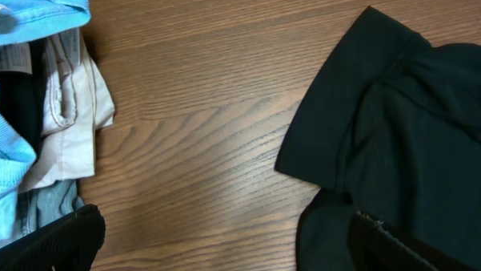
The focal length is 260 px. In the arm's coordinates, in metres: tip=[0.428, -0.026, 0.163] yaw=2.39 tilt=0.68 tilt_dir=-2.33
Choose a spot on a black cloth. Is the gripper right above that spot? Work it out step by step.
Black cloth: at (382, 139)
Where the gripper would land: (224, 199)
Offset right in the image ≈ 0.164 m
Offset up in the image ≈ 0.060 m
Image right, in the arm's axes = (cos(yaw), sin(yaw)) = (cos(2.39), sin(2.39)) = (-0.731, 0.683)
Image up, in the arm's axes = (-sin(yaw), cos(yaw)) = (-0.683, -0.731)
Move = offset right × image right + offset up × image up = 0.164 × (-0.731, 0.683) + 0.060 × (-0.683, -0.731) = (-0.161, 0.068) m
Target = tip + move = (0.428, -0.026) + (-0.161, 0.068) = (0.267, 0.042) m
Distance to move = √((-0.161)² + 0.068²) = 0.175 m
Lined up (within 0.02 m)? 0.175 ≥ 0.02, so no
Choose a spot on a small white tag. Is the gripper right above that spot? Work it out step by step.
Small white tag: at (10, 59)
Where the gripper would land: (224, 199)
Offset right in the image ≈ -0.163 m
Offset up in the image ≈ 0.105 m
Image right, in the arm's axes = (cos(yaw), sin(yaw)) = (cos(2.39), sin(2.39)) = (-0.731, 0.683)
Image up, in the arm's axes = (-sin(yaw), cos(yaw)) = (-0.683, -0.731)
Move = offset right × image right + offset up × image up = -0.163 × (-0.731, 0.683) + 0.105 × (-0.683, -0.731) = (0.047, -0.188) m
Target = tip + move = (0.428, -0.026) + (0.047, -0.188) = (0.475, -0.214) m
Distance to move = √(0.047² + (-0.188)²) = 0.194 m
Lined up (within 0.02 m)? 0.194 ≥ 0.02, so no
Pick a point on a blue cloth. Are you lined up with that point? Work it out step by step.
Blue cloth: at (47, 6)
Where the gripper would land: (224, 199)
Offset right in the image ≈ -0.140 m
Offset up in the image ≈ 0.148 m
Image right, in the arm's axes = (cos(yaw), sin(yaw)) = (cos(2.39), sin(2.39)) = (-0.731, 0.683)
Image up, in the arm's axes = (-sin(yaw), cos(yaw)) = (-0.683, -0.731)
Move = offset right × image right + offset up × image up = -0.140 × (-0.731, 0.683) + 0.148 × (-0.683, -0.731) = (0.001, -0.204) m
Target = tip + move = (0.428, -0.026) + (0.001, -0.204) = (0.429, -0.230) m
Distance to move = √(0.001² + (-0.204)²) = 0.204 m
Lined up (within 0.02 m)? 0.204 ≥ 0.02, so no
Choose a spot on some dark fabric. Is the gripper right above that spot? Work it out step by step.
Dark fabric: at (21, 85)
Where the gripper would land: (224, 199)
Offset right in the image ≈ -0.161 m
Offset up in the image ≈ 0.089 m
Image right, in the arm's axes = (cos(yaw), sin(yaw)) = (cos(2.39), sin(2.39)) = (-0.731, 0.683)
Image up, in the arm's axes = (-sin(yaw), cos(yaw)) = (-0.683, -0.731)
Move = offset right × image right + offset up × image up = -0.161 × (-0.731, 0.683) + 0.089 × (-0.683, -0.731) = (0.057, -0.175) m
Target = tip + move = (0.428, -0.026) + (0.057, -0.175) = (0.485, -0.201) m
Distance to move = √(0.057² + (-0.175)²) = 0.184 m
Lined up (within 0.02 m)? 0.184 ≥ 0.02, so no
